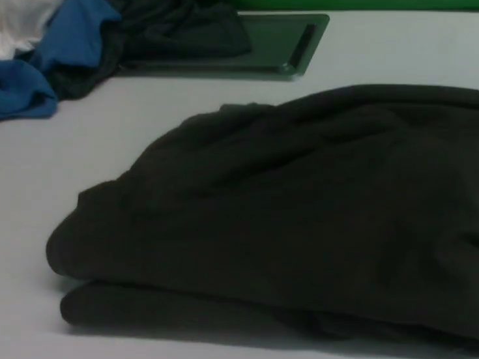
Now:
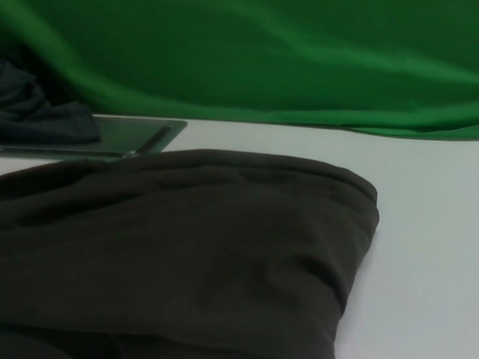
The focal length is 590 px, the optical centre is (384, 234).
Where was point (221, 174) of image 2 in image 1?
[379, 117]
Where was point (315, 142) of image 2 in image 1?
[462, 37]
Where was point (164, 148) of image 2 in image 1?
[313, 57]
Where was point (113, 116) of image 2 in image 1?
[258, 12]
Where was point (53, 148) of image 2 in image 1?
[213, 63]
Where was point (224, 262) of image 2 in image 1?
[396, 236]
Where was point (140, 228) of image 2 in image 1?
[318, 195]
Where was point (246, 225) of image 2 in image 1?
[411, 191]
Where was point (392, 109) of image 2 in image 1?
out of view
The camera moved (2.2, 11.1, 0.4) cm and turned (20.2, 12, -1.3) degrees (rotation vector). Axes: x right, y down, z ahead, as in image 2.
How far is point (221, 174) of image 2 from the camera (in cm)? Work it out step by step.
In image 1: (379, 117)
Lens distortion: small
Without the rotation = (379, 117) rotated by (-20.2, -12, 1.3) degrees = (253, 326)
Disparity in y = 326 - 174 = 152 px
Pixels from centre = 326 - 234 = 92 px
Depth = (focal length × move down - pixels from centre × move ahead) / disparity = (590 × 11.1 - 92 × 0.4) / 152 = (6549 - 36.8) / 152 = 6512.2 / 152 = 42.8 cm
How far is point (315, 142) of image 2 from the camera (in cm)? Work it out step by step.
In image 1: (462, 37)
Lens distortion: small
Without the rotation = (462, 37) rotated by (-20.2, -12, 1.3) degrees = (338, 253)
Disparity in y = 253 - 142 = 111 px
Pixels from centre = 253 - 234 = 19 px
Depth = (focal length × move down - pixels from centre × move ahead) / disparity = (590 × 11.1 - 19 × 0.4) / 111 = (6549 - 7.6) / 111 = 6541.4 / 111 = 58.9 cm
